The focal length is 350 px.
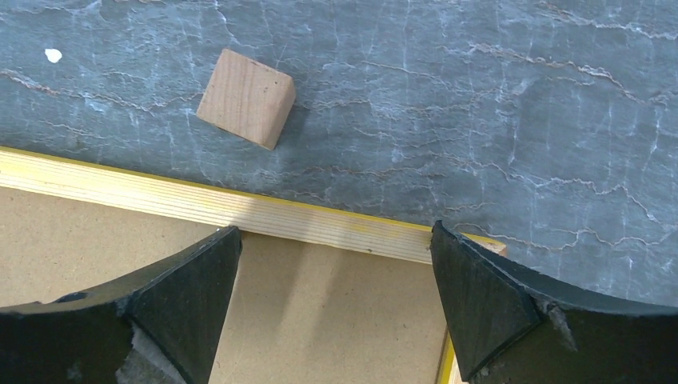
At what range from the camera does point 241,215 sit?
0.523 feet

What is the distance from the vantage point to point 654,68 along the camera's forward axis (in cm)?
17.8

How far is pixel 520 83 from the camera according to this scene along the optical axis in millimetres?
174

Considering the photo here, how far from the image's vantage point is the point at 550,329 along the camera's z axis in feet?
0.216

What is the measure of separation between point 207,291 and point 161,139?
3.46 inches

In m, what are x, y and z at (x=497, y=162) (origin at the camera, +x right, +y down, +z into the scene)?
(0.081, -0.016, 0.175)

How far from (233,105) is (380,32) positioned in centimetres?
8.3

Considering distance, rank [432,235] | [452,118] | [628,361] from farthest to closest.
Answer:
1. [452,118]
2. [432,235]
3. [628,361]

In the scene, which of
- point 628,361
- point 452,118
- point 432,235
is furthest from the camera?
point 452,118

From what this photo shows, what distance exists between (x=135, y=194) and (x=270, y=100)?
7.7 centimetres

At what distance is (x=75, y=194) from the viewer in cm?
15.4

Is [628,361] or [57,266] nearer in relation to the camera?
[628,361]

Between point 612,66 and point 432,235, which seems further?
point 612,66

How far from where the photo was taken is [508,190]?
0.176 metres

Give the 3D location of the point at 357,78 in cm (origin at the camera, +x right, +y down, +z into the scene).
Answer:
(1.0, -5.6, 16.9)

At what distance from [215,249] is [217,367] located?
8.3cm

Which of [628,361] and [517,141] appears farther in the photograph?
[517,141]

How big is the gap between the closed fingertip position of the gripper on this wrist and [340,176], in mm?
32

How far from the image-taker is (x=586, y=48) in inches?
6.90

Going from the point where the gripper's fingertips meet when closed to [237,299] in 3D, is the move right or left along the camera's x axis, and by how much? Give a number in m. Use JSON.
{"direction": "left", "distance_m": 0.047}

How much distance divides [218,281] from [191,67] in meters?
0.104

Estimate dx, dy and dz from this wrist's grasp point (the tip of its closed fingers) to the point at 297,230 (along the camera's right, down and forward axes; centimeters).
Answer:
(-1.7, 0.0, 1.2)

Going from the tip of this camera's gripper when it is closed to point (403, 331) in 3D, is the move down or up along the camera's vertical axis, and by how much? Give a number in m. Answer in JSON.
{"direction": "down", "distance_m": 0.052}

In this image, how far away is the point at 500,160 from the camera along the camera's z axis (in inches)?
6.88

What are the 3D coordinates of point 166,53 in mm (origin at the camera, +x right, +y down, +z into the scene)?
(-81, -66, 162)

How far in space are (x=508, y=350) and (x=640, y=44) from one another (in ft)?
0.618

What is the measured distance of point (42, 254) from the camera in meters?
0.159
